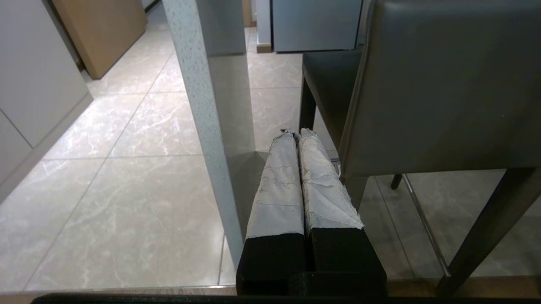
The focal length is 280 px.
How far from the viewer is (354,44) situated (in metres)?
2.093

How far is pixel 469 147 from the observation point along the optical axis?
410mm

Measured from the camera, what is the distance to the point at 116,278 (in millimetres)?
880

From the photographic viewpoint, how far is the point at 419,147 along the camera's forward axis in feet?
1.329

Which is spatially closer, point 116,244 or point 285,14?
point 116,244

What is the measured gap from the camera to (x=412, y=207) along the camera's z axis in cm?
105.2

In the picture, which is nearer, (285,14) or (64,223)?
(64,223)

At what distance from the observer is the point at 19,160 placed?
1.200 metres

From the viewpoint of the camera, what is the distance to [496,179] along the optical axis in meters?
1.142

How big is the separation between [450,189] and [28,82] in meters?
1.928

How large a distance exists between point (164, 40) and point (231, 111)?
2269 mm

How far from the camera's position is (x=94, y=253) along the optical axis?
0.946 m

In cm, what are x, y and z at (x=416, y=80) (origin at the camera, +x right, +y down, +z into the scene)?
(17.6, -9.0, 33.0)

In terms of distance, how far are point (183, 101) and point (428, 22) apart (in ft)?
5.138

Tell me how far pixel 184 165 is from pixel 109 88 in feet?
3.350

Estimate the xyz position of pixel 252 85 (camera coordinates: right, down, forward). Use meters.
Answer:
(-0.118, -0.452, 1.789)

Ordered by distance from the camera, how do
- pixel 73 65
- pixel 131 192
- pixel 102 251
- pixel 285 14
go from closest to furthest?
pixel 102 251 → pixel 131 192 → pixel 73 65 → pixel 285 14

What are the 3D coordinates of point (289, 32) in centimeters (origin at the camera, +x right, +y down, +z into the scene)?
(13.5, -91.3, 203.7)

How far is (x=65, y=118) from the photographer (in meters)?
1.476

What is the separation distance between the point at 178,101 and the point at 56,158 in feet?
2.253

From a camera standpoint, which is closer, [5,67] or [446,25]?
[446,25]

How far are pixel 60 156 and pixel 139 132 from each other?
0.372 metres

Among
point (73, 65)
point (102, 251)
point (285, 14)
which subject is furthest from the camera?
point (285, 14)
